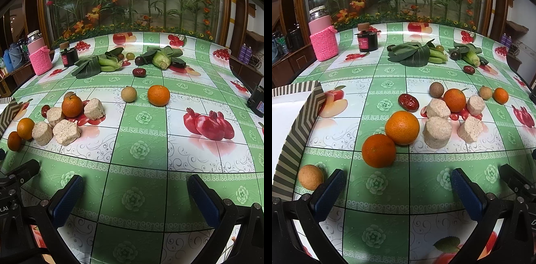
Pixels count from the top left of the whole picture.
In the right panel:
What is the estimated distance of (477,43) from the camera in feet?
1.15

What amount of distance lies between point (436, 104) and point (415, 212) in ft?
0.39

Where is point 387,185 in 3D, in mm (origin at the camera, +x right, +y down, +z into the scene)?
(-15, 48, 106)

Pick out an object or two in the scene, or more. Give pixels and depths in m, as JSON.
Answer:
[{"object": "dark jar", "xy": [368, 39], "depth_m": 0.260}, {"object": "pink knit-covered bottle", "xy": [323, 38], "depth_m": 0.220}, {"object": "striped box", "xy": [297, 142], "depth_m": 0.102}]

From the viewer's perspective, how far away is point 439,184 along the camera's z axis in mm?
107

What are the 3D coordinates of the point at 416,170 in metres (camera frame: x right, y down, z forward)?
(0.012, 0.037, 0.115)

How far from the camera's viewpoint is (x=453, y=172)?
106mm

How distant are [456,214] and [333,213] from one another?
0.11m

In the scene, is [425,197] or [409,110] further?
[409,110]

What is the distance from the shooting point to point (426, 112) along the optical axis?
0.517 feet

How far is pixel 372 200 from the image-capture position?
9.6 cm

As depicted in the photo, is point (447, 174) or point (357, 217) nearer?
point (357, 217)

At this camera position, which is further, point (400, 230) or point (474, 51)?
point (474, 51)

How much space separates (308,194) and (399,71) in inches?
9.13

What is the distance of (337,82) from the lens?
0.649 ft

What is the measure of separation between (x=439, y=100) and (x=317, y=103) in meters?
0.17

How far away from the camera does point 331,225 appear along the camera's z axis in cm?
7.6

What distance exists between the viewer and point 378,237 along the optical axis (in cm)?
7.6
